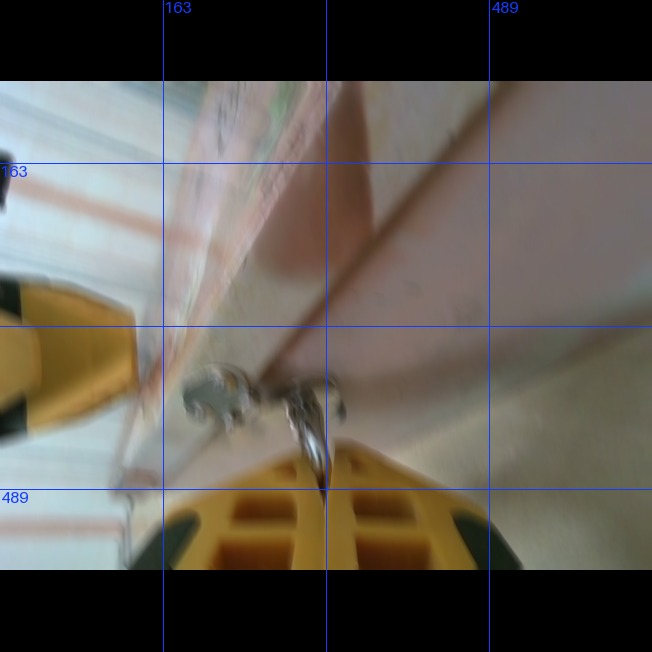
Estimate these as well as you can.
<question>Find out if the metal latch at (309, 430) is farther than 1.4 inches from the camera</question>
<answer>Yes</answer>
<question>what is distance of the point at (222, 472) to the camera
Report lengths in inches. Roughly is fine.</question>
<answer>Roughly 5 inches</answer>
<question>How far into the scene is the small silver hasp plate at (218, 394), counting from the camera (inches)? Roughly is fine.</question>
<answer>Roughly 3 inches</answer>
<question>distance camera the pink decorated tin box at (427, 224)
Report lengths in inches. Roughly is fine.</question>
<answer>Roughly 2 inches</answer>
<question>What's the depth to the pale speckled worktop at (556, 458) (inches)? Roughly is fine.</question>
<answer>Roughly 4 inches</answer>
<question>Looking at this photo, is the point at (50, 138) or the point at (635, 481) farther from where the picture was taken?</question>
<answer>The point at (50, 138)</answer>
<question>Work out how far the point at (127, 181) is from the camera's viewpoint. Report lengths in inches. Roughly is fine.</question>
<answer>Roughly 27 inches</answer>
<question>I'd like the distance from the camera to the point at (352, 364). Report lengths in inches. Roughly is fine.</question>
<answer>Roughly 3 inches</answer>
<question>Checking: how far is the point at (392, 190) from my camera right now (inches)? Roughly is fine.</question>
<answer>Roughly 2 inches</answer>
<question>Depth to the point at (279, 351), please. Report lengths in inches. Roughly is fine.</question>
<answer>Roughly 3 inches</answer>
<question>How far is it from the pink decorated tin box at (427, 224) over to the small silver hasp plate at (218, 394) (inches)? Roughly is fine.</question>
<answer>Roughly 2 inches</answer>
